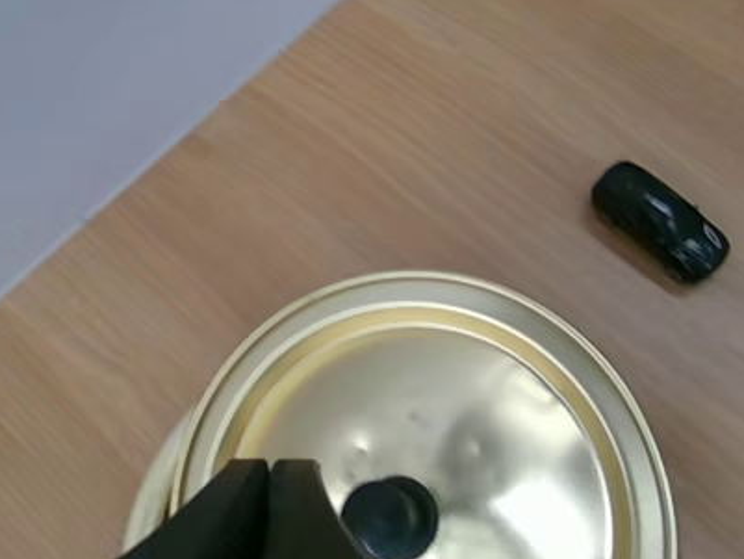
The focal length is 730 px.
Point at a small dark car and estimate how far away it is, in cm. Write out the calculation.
Position in the image: (631, 197)
Edge pixels: (603, 174), (715, 269)
Apparent span = √((715 - 603)² + (269 - 174)²) = 147 px
True span ≈ 6.6 cm
Distance = focal length × true span / apparent span = 730 × 6.6 / 147 = 32.8 cm
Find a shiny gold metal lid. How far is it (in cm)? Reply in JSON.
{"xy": [438, 381], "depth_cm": 25.8}
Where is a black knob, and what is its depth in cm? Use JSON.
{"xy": [381, 517], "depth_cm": 22.8}
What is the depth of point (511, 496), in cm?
24.3
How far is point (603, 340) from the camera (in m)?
0.334
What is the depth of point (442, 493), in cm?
24.9
